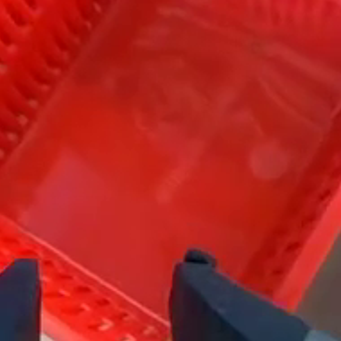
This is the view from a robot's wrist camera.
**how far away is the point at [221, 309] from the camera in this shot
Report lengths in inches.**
3.3 inches

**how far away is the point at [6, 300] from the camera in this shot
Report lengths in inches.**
3.2 inches

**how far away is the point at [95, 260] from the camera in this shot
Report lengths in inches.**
8.3 inches

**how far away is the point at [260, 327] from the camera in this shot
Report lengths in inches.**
3.1 inches

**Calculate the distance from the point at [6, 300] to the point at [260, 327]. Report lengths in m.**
0.035 metres

